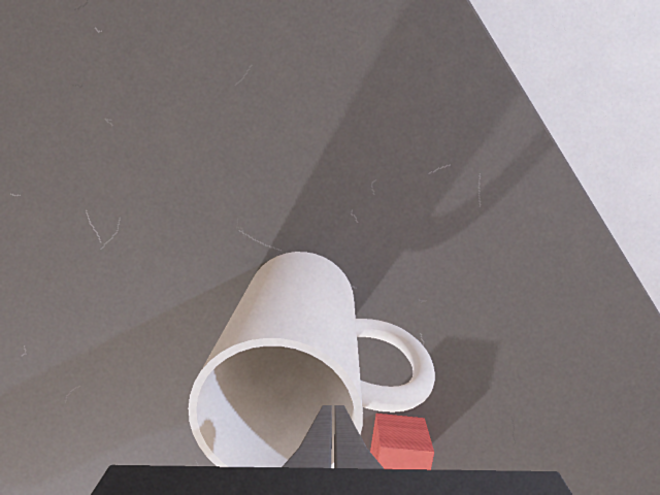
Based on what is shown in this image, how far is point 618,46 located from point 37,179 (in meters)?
0.95

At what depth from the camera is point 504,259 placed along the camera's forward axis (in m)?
0.26

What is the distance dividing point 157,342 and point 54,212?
0.10 metres

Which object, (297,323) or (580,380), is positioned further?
(580,380)

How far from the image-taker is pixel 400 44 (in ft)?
0.76

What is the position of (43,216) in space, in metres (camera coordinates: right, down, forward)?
(-0.169, -0.019, 0.260)

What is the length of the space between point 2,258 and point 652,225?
3.502 ft

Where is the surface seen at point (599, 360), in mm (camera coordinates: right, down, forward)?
(170, 71, 278)

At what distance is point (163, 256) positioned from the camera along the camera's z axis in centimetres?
26.6

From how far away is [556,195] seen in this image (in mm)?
251

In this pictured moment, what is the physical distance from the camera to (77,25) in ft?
0.76

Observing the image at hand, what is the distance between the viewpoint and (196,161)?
25.0 centimetres

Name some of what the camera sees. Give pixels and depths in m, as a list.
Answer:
- cube [401, 442]: 0.266 m
- mug [289, 383]: 0.240 m

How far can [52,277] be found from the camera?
271 mm

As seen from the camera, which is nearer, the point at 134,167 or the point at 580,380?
the point at 134,167

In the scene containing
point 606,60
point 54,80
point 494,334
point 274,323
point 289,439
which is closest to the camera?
point 274,323

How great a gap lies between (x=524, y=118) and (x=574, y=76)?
73.2 cm

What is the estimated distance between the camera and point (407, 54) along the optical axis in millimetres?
232
